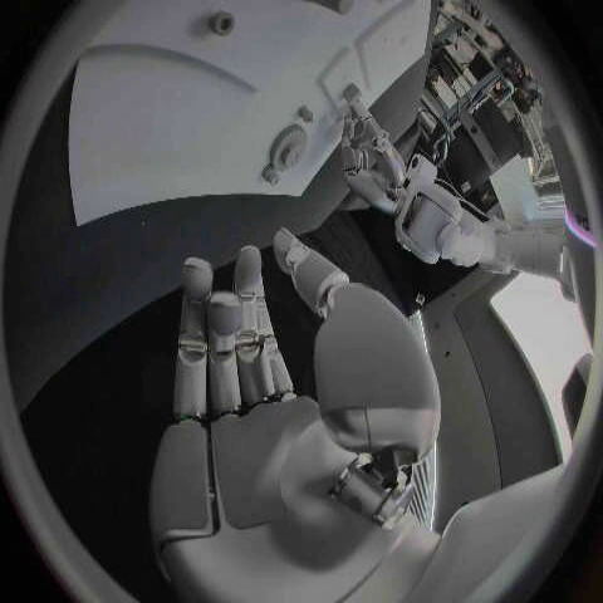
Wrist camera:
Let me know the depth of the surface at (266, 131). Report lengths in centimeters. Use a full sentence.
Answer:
The distance between the lens and the surface at (266, 131) is 15.9 cm.
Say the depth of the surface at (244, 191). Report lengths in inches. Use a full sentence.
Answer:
In this image, the depth of the surface at (244, 191) is roughly 8.8 in.
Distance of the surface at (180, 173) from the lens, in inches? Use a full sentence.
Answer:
The estimated depth of the surface at (180, 173) from the camera is 4.8 in.
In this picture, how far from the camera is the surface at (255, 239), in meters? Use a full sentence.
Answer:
The distance from the camera to the surface at (255, 239) is 0.410 m.
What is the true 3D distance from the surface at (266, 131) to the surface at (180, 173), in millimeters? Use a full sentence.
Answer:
From the surface at (266, 131) to the surface at (180, 173) it is 105 mm.
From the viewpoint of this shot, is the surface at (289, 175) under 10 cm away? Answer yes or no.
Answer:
No
